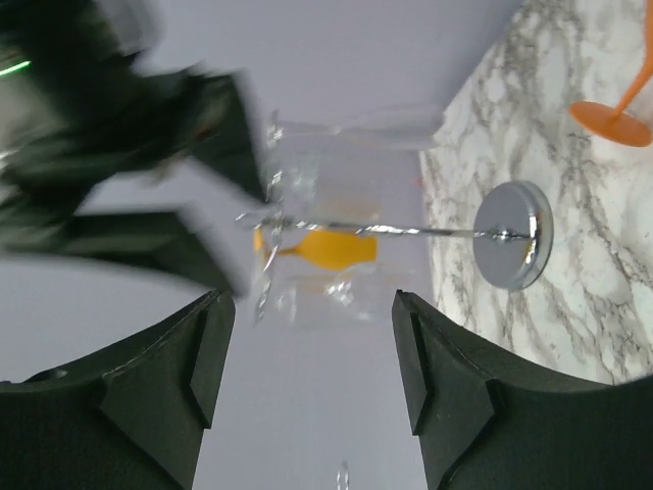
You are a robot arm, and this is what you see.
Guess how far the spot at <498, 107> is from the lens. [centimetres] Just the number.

59.6

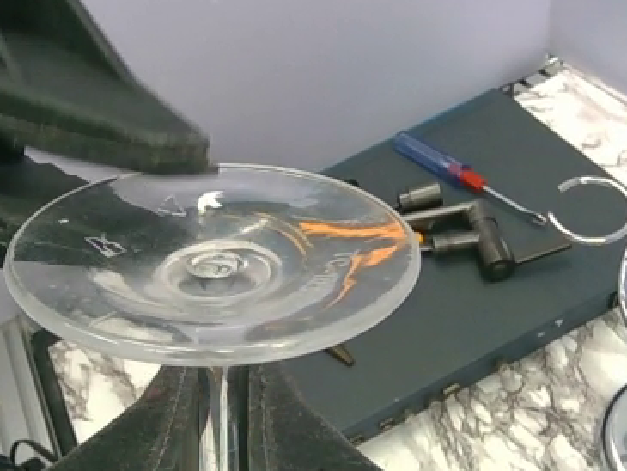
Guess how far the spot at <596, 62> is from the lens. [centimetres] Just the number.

84.9

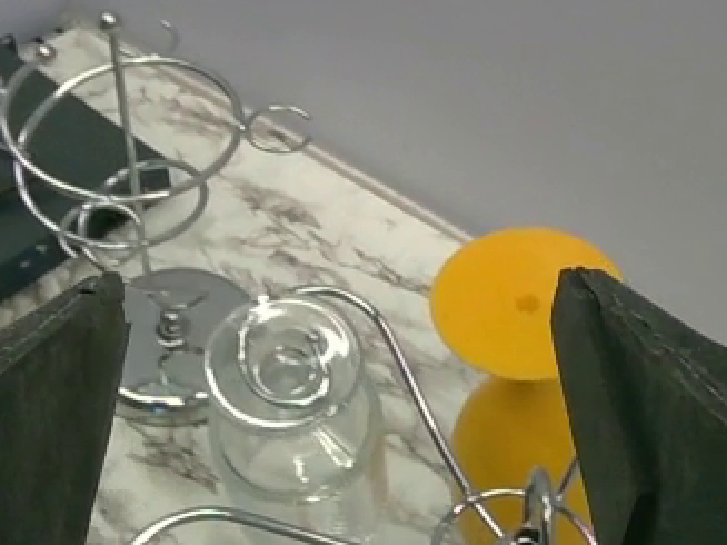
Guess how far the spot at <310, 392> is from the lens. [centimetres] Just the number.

31.2

